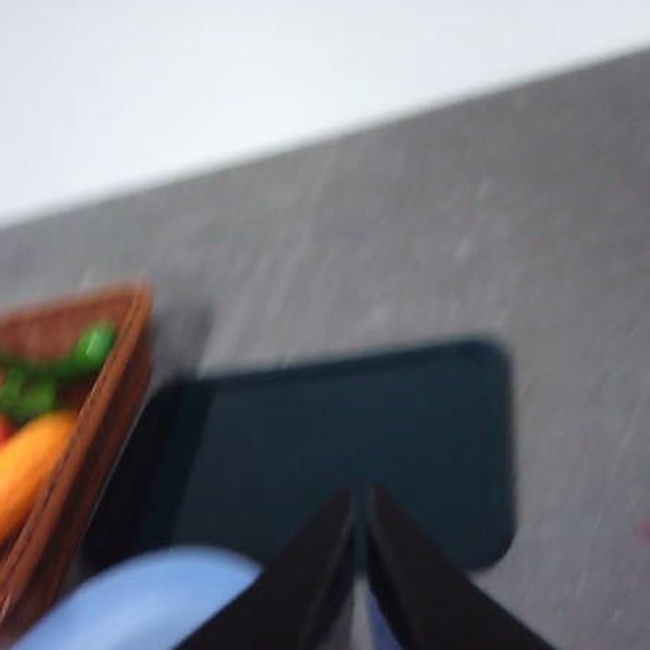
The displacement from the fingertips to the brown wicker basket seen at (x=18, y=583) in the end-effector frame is 18 cm to the left, 17 cm down and 17 cm forward.
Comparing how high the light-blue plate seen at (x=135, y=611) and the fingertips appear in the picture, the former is lower.
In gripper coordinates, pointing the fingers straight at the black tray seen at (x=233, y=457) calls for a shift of 8 cm to the left and 15 cm down.
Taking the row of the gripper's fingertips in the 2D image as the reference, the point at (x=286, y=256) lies above it.
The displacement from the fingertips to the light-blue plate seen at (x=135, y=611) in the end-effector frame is 12 cm to the left, 19 cm down and 18 cm forward.
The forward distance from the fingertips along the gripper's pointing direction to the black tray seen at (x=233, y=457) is 27 cm.
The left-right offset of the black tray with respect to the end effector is 8 cm to the left.
